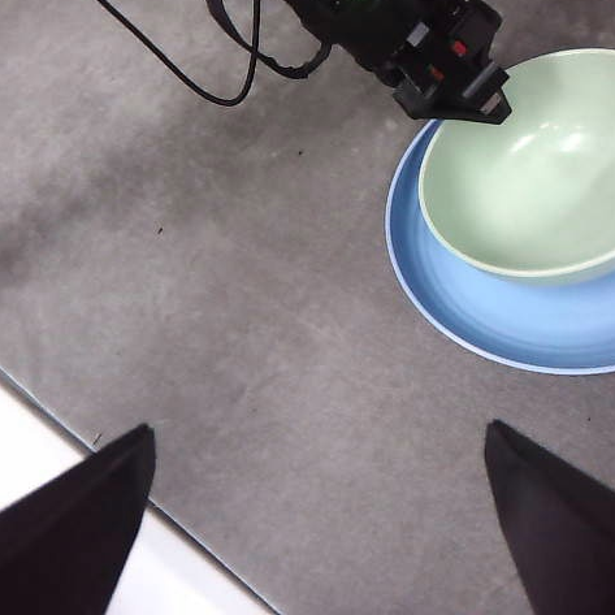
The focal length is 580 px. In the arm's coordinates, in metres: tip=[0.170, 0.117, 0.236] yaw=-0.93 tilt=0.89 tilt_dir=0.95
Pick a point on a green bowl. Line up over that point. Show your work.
Green bowl: at (553, 195)
Going straight down, the gripper lands at: (464, 534)
Error right in the picture ≈ 0.074 m
Error up in the picture ≈ 0.182 m
Picture right, in the arm's axes = (cos(yaw), sin(yaw)) = (cos(-0.93), sin(-0.93)) = (0.598, -0.802)
Picture up, in the arm's axes = (-sin(yaw), cos(yaw)) = (0.802, 0.598)
Move = error right · picture right + error up · picture up = 0.074 · (0.598, -0.802) + 0.182 · (0.802, 0.598) = (0.190, 0.049) m
Target = tip + move = (0.170, 0.117) + (0.190, 0.049) = (0.360, 0.166) m
Distance to move = √(0.190² + 0.049²) = 0.196 m
Already lined up (within 0.02 m)? 0.196 ≥ 0.02, so no
